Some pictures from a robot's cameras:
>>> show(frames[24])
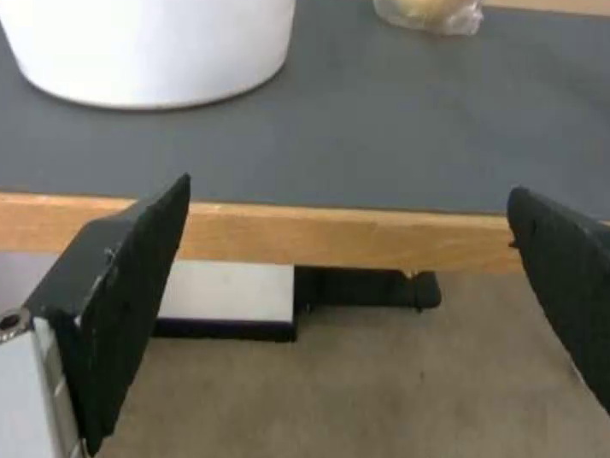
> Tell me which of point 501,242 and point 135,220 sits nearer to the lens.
point 135,220
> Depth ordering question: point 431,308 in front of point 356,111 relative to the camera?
no
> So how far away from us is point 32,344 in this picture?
~7.2 cm
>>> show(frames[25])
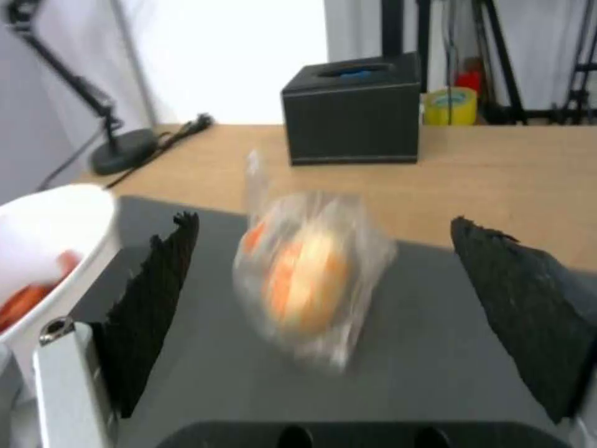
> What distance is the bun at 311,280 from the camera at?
~21.7 cm
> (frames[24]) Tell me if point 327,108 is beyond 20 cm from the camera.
yes
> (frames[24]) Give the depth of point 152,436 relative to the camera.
~99.0 cm
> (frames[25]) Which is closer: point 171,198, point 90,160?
point 171,198
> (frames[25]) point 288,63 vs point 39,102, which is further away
point 39,102
